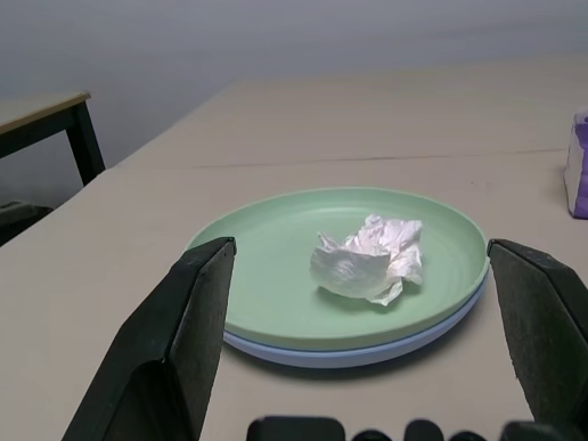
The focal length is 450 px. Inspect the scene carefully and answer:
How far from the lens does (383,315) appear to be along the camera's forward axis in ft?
0.795

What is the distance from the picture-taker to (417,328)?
8.33 inches

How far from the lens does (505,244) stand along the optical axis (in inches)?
4.23

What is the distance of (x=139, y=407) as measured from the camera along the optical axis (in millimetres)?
75

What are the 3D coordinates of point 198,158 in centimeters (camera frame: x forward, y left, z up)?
(56.7, 11.9, 7.8)

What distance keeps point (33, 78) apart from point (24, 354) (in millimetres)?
1633

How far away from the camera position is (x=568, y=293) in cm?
8.3

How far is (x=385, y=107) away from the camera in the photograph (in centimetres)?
69.5

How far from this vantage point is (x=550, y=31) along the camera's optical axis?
47.47 inches

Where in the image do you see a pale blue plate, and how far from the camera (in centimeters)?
[352,353], 21.3 centimeters

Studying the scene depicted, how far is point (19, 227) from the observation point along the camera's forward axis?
173.0 centimetres

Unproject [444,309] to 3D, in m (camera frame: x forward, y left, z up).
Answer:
(0.210, -0.071, -0.042)

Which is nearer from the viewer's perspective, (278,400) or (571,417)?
(571,417)

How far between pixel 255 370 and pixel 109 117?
1.579 m

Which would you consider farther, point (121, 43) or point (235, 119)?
point (121, 43)

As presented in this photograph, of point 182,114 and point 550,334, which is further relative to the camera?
point 182,114

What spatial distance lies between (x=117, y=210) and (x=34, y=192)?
1.657m

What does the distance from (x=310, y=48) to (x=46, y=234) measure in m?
1.118
